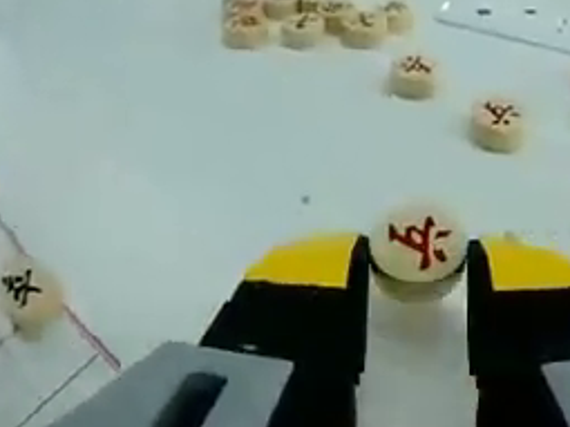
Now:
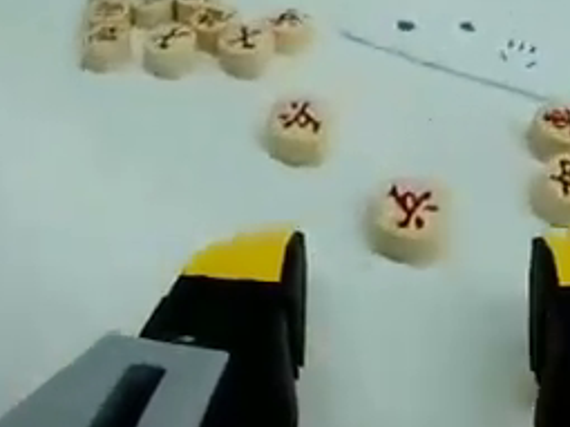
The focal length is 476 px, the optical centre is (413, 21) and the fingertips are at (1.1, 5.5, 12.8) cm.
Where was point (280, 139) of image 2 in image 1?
[401, 80]
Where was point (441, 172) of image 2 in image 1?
[518, 102]
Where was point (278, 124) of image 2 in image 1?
[399, 71]
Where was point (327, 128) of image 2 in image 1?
[434, 75]
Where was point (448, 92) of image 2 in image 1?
[518, 54]
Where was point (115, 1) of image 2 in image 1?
out of view
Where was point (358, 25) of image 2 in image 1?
[447, 12]
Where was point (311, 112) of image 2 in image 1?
[423, 62]
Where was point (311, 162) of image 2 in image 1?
[425, 95]
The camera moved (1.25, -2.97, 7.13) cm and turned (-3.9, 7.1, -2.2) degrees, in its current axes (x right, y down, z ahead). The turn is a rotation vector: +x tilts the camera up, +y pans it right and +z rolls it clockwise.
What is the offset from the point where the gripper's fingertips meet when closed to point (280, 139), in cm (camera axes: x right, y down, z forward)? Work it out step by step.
Same point in image 1: (401, 80)
Lens distortion: small
Corrected for the turn = (401, 80) rotated by (3.9, -7.1, 2.2) degrees = (340, 46)
Shift in y = 46 - 139 = -93 px
Pixels from centre = 46 - 21 = 25 px
Depth = (focal length * move down - pixels from centre * move ahead) / shift = (476 * (-2.97) - 25 * 7.13) / (-93) = (-1413.72 - 178.25) / (-93) = -1591.97 / (-93) = 17.1 cm
Right of the camera ~ -5.0 cm
Down from the camera ~ 4.5 cm
Offset = (right, down, depth) - fingertips = (-5.0, 4.5, 17.1) - (1.1, 5.5, 12.8) = (-6.1, -1.0, 4.3) cm
Between the fingers? no
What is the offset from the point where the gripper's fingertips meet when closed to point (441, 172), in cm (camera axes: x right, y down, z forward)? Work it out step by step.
Same point in image 1: (518, 102)
Lens distortion: small
Corrected for the turn = (518, 102) rotated by (3.9, -7.1, 2.2) degrees = (454, 70)
Shift in y = 70 - 172 = -102 px
Pixels from centre = 70 - 21 = 49 px
Depth = (focal length * move down - pixels from centre * move ahead) / shift = (476 * (-2.97) - 49 * 7.13) / (-102) = (-1413.72 - 349.37) / (-102) = -1763.09 / (-102) = 17.3 cm
Right of the camera ~ 1.0 cm
Down from the camera ~ 5.7 cm
Offset = (right, down, depth) - fingertips = (1.0, 5.7, 17.3) - (1.1, 5.5, 12.8) = (-0.1, 0.2, 4.5) cm
Between the fingers? no
